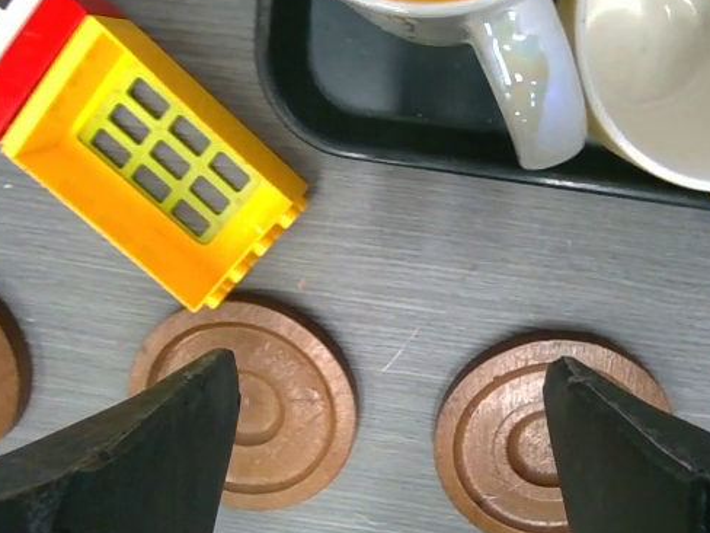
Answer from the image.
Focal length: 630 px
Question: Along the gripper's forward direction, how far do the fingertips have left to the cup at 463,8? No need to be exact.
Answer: about 0.05 m

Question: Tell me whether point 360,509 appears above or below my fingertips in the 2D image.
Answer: below

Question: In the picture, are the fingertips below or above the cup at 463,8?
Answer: below

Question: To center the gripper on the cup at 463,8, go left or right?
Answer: right

